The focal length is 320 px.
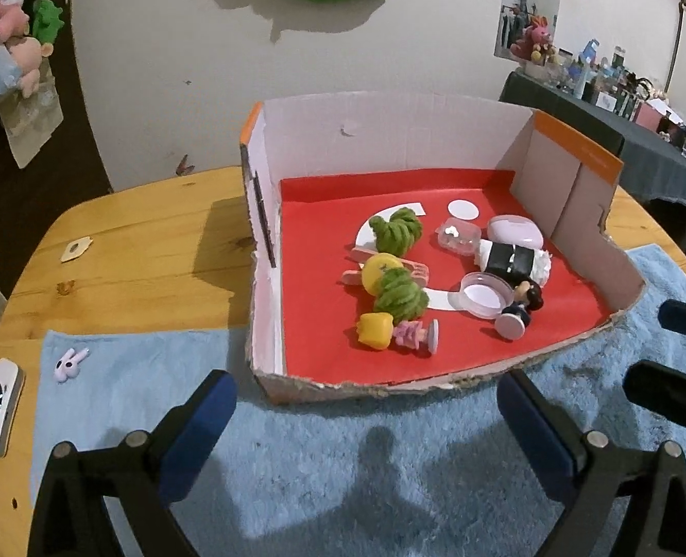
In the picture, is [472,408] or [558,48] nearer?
[472,408]

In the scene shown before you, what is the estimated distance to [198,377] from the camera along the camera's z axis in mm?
184

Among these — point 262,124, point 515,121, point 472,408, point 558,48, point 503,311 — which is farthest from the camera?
point 558,48

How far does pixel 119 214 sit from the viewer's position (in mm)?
336

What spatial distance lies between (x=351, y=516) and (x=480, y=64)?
1422 millimetres

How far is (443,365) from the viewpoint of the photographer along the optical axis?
0.18 meters

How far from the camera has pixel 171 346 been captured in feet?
0.66

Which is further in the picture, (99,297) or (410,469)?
(99,297)

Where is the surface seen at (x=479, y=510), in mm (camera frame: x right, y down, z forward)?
(70, 125, 124)

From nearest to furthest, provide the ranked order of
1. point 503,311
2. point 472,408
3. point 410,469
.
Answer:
point 410,469 < point 472,408 < point 503,311

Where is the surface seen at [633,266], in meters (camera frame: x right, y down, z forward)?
(0.227, -0.010, 0.170)

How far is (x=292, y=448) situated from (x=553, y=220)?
305 millimetres

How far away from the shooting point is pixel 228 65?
0.95 metres

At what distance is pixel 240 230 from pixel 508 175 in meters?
0.29

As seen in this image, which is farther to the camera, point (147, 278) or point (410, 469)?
point (147, 278)

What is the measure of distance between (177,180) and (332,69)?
3.011ft

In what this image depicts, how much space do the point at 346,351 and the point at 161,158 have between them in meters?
1.40

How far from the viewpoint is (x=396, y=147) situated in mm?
284

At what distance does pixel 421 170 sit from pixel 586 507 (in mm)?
310

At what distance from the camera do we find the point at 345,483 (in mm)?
141

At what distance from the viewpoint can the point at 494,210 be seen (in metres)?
0.30

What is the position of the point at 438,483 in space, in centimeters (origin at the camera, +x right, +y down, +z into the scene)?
(4.9, 11.0, 13.8)

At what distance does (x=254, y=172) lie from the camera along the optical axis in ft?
0.58
